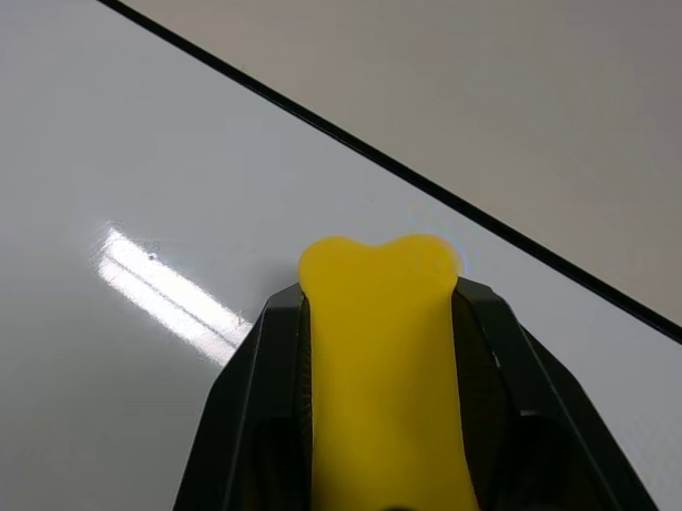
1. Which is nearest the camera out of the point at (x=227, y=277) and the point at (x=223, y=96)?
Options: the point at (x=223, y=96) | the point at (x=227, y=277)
the point at (x=227, y=277)
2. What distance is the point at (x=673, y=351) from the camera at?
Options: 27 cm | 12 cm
12 cm
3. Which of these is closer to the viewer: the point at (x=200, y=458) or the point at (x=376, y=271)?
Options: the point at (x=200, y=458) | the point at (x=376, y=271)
the point at (x=200, y=458)
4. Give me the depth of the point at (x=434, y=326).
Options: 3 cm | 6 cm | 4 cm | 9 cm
9 cm
